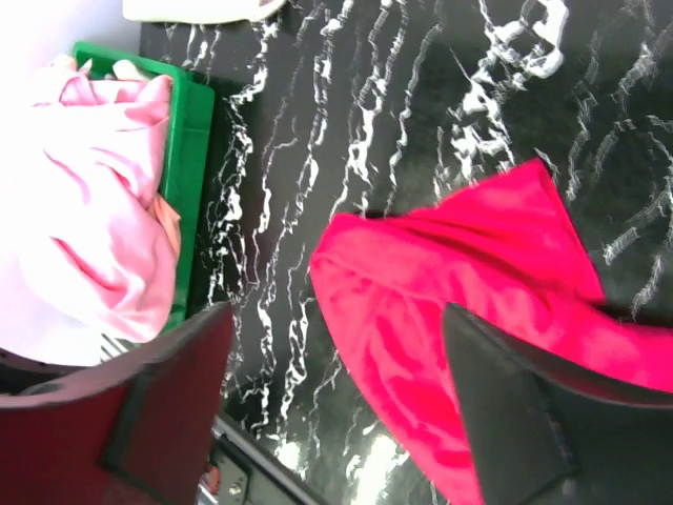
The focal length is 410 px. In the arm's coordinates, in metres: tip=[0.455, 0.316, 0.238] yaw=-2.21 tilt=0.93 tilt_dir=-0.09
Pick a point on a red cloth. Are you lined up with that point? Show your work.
Red cloth: pixel (498, 251)
Spot straight below the gripper: (491, 255)
Error right in the image ≈ 0.005 m
Error up in the image ≈ 0.002 m
Image right, in the arm's axes = (cos(yaw), sin(yaw)) = (cos(-2.21), sin(-2.21)) = (-0.597, -0.803)
Image up, in the arm's axes = (-sin(yaw), cos(yaw)) = (0.803, -0.597)
Move = error right × image right + error up × image up = 0.005 × (-0.597, -0.803) + 0.002 × (0.803, -0.597) = (-0.001, -0.005) m
Goal = tip + move = (0.455, 0.316) + (-0.001, -0.005) = (0.454, 0.311) m
Distance to move = √((-0.001)² + (-0.005)²) = 0.005 m
Lined up (within 0.02 m)? 0.005 < 0.02, so yes
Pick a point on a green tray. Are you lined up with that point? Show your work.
Green tray: pixel (192, 100)
Spot straight below the gripper: (491, 255)
Error right in the image ≈ -0.332 m
Error up in the image ≈ 0.160 m
Image right, in the arm's axes = (cos(yaw), sin(yaw)) = (cos(-2.21), sin(-2.21)) = (-0.597, -0.803)
Image up, in the arm's axes = (-sin(yaw), cos(yaw)) = (0.803, -0.597)
Move = error right × image right + error up × image up = -0.332 × (-0.597, -0.803) + 0.160 × (0.803, -0.597) = (0.327, 0.171) m
Goal = tip + move = (0.455, 0.316) + (0.327, 0.171) = (0.782, 0.487) m
Distance to move = √(0.327² + 0.171²) = 0.369 m
Lined up (within 0.02 m)? 0.369 ≥ 0.02, so no
